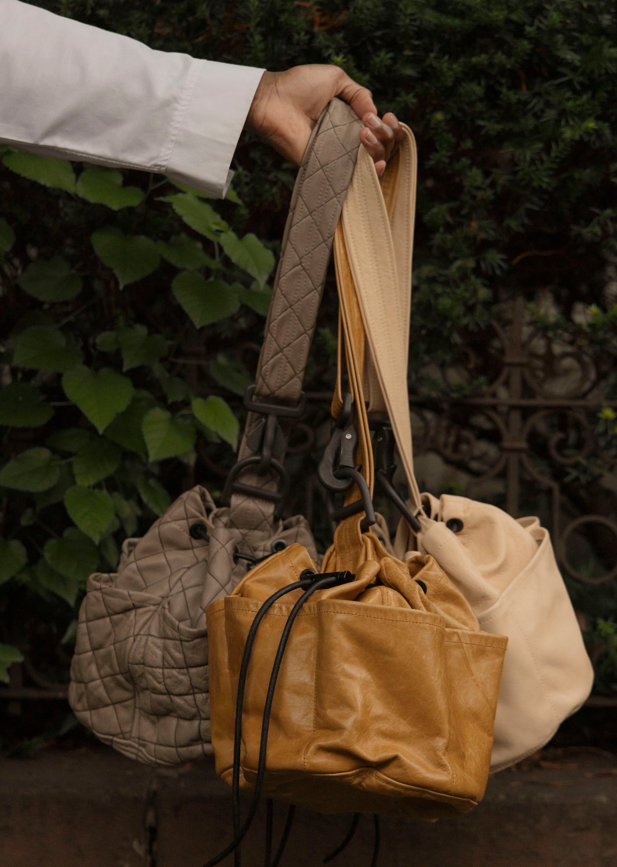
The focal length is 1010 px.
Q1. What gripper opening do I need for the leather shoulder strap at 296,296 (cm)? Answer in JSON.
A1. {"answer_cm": 4}

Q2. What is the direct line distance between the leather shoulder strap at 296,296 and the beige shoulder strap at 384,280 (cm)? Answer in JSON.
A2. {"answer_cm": 9}

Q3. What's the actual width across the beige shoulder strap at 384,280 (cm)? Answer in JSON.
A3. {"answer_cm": 5}

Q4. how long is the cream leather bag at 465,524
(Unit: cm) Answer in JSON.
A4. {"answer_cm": 56}

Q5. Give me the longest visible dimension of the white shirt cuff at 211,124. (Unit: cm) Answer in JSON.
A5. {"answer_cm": 11}

